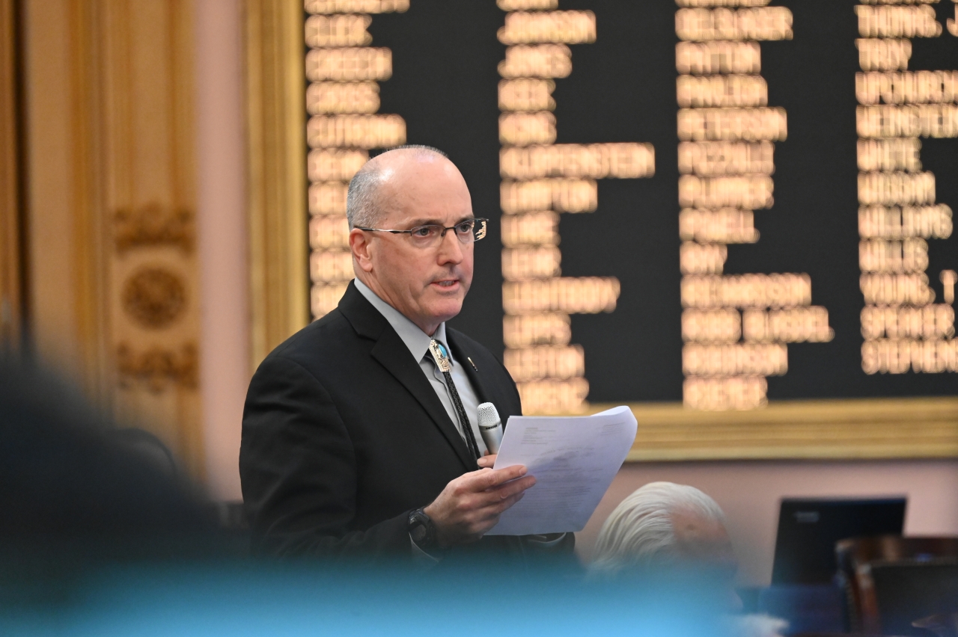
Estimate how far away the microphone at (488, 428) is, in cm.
634.6
